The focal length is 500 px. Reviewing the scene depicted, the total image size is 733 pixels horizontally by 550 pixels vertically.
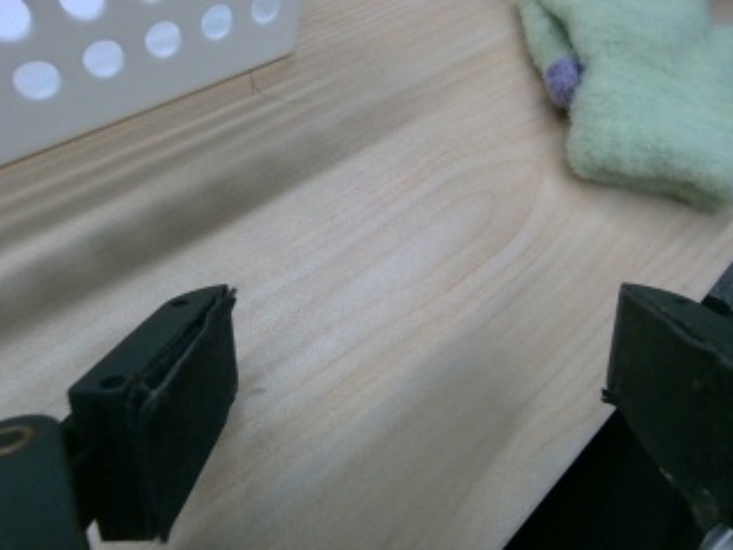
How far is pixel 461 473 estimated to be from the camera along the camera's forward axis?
0.354 feet

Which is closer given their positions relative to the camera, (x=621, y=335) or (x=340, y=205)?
(x=621, y=335)

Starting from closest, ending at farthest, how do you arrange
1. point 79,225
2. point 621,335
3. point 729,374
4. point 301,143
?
point 729,374, point 621,335, point 79,225, point 301,143

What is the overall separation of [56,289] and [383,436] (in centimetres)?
8.0

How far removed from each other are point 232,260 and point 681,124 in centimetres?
13.7

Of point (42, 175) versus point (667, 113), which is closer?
point (42, 175)

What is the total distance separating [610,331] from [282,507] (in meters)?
0.093

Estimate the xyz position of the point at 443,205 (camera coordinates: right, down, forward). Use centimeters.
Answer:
(2.2, -2.0, 14.2)

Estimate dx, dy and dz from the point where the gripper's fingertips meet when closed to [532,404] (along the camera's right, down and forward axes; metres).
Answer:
(0.026, 0.024, 0.005)

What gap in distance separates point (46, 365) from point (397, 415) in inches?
2.95

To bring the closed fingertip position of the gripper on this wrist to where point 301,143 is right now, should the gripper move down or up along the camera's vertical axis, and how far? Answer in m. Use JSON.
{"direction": "up", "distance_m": 0.046}

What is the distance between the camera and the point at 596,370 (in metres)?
0.125

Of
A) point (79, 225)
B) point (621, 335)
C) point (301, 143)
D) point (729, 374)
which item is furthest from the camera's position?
point (301, 143)

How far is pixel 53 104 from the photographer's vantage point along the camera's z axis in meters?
0.118

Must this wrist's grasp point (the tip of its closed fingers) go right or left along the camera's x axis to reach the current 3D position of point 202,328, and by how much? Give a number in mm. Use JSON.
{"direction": "left", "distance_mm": 40}

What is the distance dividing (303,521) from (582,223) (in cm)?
11.2

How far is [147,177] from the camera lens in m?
0.131

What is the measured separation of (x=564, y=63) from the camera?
0.520 ft

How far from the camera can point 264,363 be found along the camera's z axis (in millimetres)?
113

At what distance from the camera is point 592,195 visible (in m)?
0.153

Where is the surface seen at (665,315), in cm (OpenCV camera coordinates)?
(4.7, 0.6, 7.5)

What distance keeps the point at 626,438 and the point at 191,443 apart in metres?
0.098

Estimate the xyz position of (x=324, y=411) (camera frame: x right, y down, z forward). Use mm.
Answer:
(-9, 30, 110)

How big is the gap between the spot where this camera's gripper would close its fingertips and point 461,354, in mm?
17

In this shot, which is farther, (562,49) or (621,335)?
(562,49)

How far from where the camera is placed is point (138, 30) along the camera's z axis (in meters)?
0.117

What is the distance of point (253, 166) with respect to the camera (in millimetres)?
138
